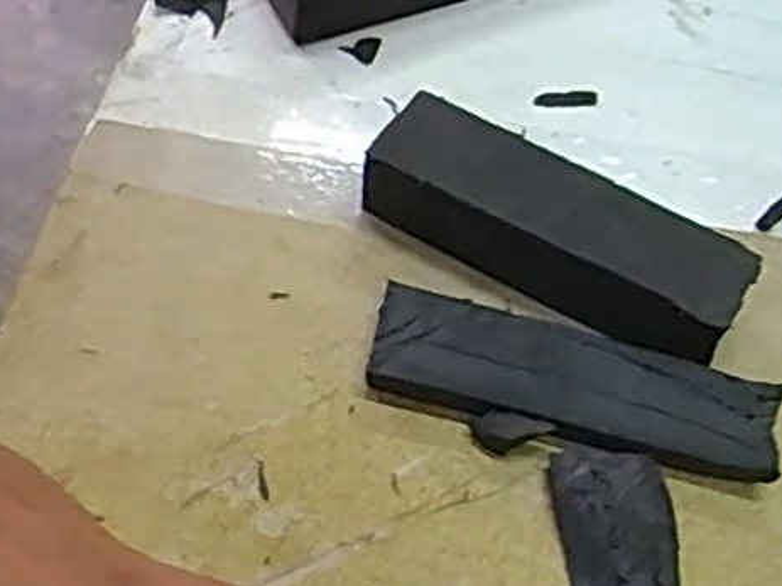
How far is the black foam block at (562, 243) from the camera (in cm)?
23.7
